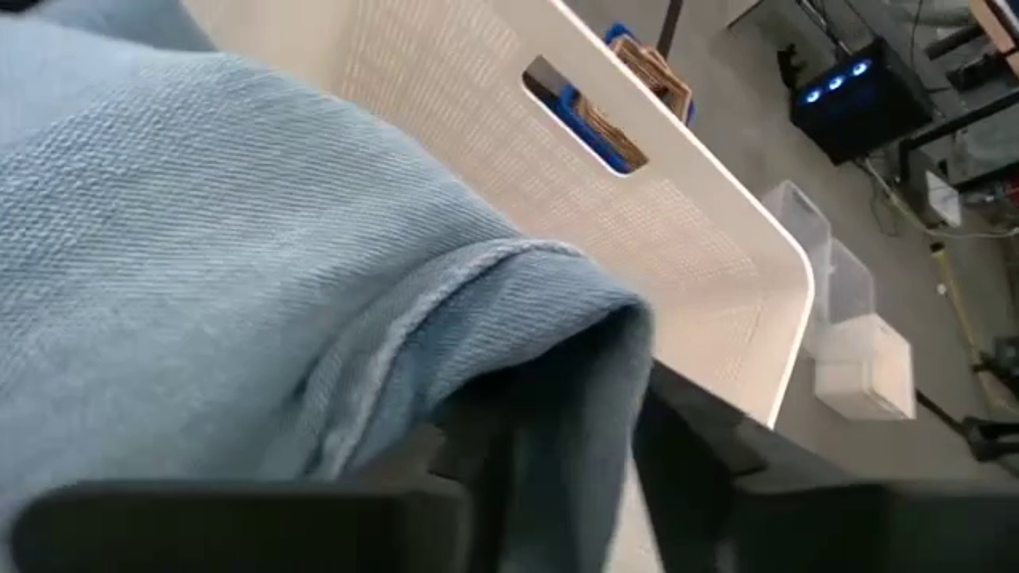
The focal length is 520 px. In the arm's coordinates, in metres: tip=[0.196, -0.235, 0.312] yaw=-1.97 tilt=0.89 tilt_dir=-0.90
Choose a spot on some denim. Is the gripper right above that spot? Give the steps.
Denim: pixel (548, 344)
Spot straight below the gripper: (566, 378)
Error right in the picture ≈ -0.018 m
Error up in the picture ≈ -0.001 m
Picture right, in the arm's axes = (cos(yaw), sin(yaw)) = (cos(-1.97), sin(-1.97)) = (-0.389, -0.921)
Picture up, in the arm's axes = (-sin(yaw), cos(yaw)) = (0.921, -0.389)
Move = error right * picture right + error up * picture up = -0.018 * (-0.389, -0.921) + (-0.001) * (0.921, -0.389) = (0.006, 0.017) m
Target = tip + move = (0.196, -0.235) + (0.006, 0.017) = (0.202, -0.218) m
Distance to move = sqrt(0.006^2 + 0.017^2) = 0.018 m
Lined up (within 0.02 m)? 0.018 < 0.02, so yes
